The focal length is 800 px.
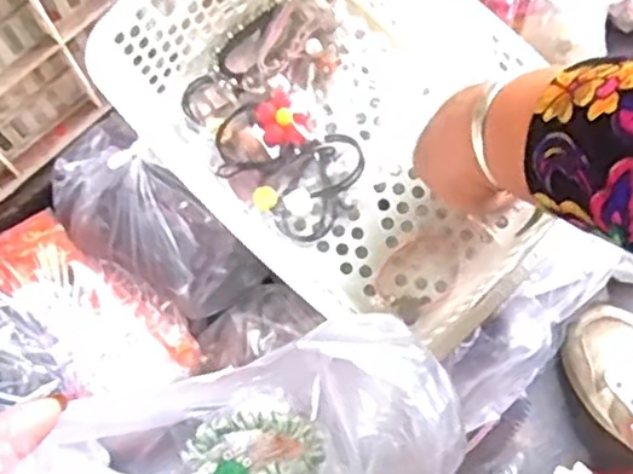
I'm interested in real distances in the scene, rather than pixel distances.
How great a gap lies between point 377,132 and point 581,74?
0.776 feet

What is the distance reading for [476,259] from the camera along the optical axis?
0.542 meters

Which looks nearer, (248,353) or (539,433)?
(248,353)

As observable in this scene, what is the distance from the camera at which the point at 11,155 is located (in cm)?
61.4

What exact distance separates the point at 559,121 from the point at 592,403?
16.73 inches

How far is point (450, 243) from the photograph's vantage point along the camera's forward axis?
1.790ft

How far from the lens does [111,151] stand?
58.7 cm

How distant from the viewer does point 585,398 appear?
713mm

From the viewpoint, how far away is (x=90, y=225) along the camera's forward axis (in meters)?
0.590

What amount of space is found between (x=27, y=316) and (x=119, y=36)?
19.8 centimetres

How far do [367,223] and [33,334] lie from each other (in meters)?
0.239

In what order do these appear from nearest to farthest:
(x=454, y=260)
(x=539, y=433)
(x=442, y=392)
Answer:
(x=442, y=392) → (x=454, y=260) → (x=539, y=433)

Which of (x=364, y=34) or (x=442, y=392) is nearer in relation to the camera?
(x=442, y=392)

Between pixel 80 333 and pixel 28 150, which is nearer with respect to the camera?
pixel 80 333

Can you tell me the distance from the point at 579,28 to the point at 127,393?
49.4 cm

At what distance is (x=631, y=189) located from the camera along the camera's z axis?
32.3cm

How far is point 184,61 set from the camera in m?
0.586

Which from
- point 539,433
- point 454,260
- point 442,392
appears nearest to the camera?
point 442,392

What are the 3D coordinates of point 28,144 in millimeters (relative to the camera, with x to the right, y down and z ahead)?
(-219, -70, 623)

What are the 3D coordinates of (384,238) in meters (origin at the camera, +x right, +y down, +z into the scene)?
(0.047, 0.001, 0.558)

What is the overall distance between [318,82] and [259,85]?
0.042 metres

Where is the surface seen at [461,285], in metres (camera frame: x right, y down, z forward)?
(0.098, 0.033, 0.536)

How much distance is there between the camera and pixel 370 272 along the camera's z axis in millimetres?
553
